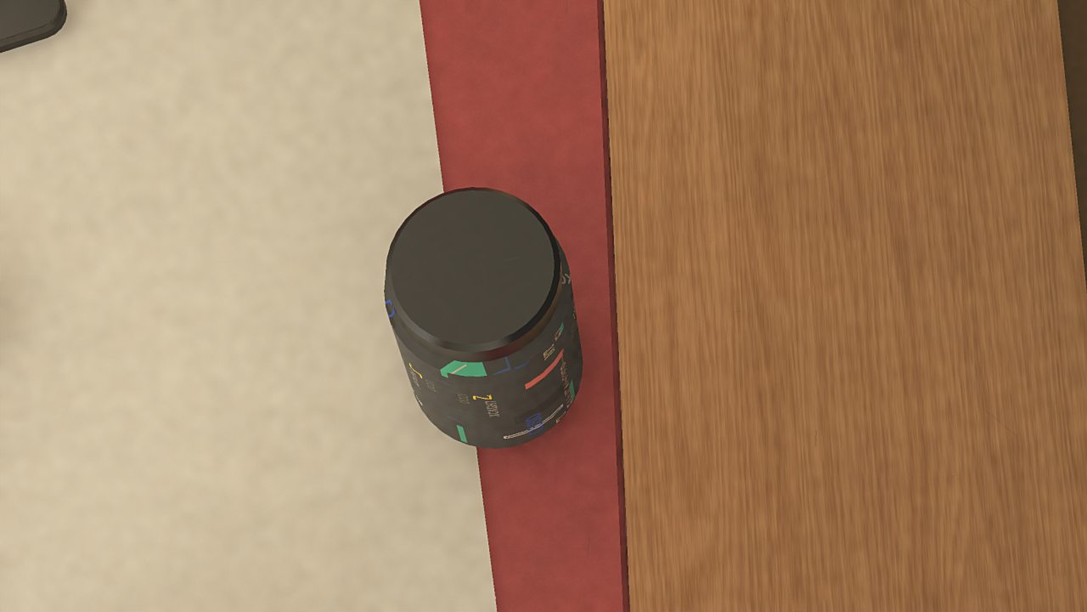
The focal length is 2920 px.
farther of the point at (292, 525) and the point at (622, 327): The point at (622, 327).
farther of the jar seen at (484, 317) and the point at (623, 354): The point at (623, 354).
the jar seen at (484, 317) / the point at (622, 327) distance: 843 millimetres.
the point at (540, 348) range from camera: 974 millimetres.
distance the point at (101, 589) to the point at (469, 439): 143 millimetres.
